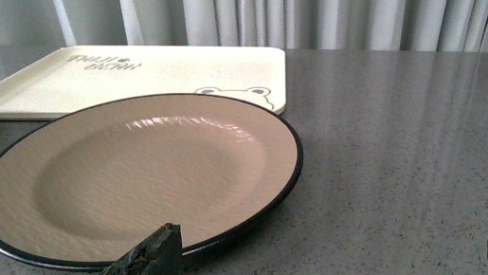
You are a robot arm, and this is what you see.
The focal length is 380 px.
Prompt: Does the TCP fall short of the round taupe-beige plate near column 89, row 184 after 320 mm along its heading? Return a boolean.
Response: False

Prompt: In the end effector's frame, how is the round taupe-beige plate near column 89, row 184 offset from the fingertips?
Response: Left by 171 mm, down by 101 mm, forward by 166 mm.

